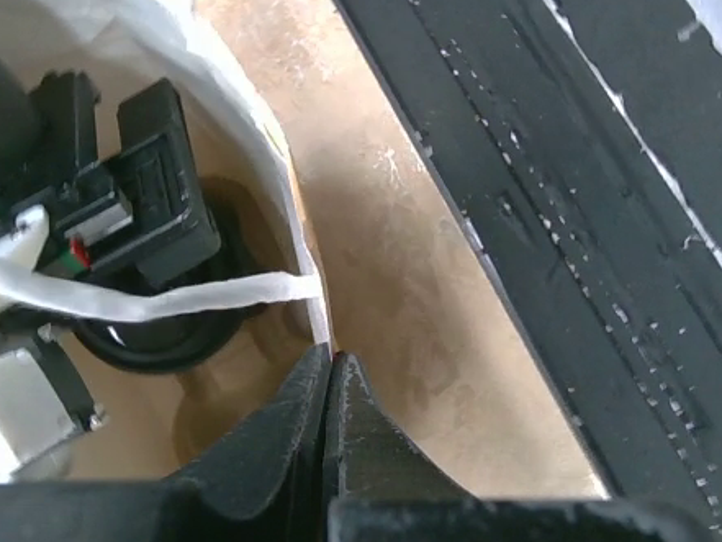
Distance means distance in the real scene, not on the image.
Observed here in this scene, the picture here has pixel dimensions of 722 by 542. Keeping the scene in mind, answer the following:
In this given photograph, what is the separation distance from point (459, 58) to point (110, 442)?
273mm

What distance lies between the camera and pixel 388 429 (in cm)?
9.6

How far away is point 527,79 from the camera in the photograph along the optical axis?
0.333m

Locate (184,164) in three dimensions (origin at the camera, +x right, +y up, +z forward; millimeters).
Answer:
(-50, 30, 181)

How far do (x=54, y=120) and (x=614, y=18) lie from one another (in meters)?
0.260

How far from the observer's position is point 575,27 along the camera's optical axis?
319 mm

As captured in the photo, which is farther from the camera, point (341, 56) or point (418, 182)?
point (341, 56)

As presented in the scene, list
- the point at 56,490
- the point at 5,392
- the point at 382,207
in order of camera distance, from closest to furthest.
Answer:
1. the point at 56,490
2. the point at 5,392
3. the point at 382,207

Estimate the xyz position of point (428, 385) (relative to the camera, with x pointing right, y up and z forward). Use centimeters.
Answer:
(3.8, -6.5, 36.3)

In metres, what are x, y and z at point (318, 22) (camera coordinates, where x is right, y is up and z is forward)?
(-0.027, 0.157, 0.399)

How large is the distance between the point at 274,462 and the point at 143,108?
0.168 meters

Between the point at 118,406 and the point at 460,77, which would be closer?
the point at 118,406

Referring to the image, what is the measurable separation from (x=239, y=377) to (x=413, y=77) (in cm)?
20.1

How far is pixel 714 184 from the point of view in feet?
0.947

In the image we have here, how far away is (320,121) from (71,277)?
0.829 ft

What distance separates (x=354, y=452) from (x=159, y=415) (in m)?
0.291

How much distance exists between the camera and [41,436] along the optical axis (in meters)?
0.122

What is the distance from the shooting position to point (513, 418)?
0.340 m

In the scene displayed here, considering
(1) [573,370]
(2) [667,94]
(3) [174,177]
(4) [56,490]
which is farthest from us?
(1) [573,370]

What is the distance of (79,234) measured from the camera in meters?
0.168

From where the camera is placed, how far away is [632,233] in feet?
1.012

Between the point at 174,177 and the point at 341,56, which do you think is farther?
the point at 341,56

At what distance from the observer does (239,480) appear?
76 millimetres
